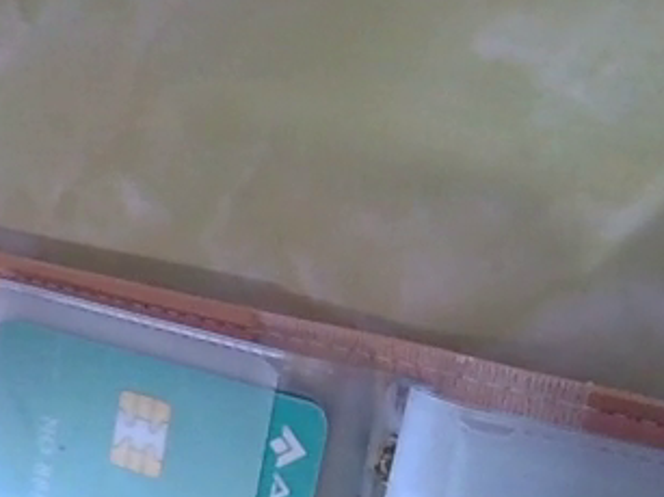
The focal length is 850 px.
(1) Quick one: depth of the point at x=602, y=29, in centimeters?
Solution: roughly 10.7 cm
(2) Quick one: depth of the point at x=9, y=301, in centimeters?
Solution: roughly 13.4 cm
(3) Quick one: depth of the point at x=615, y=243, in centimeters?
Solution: roughly 10.4 cm
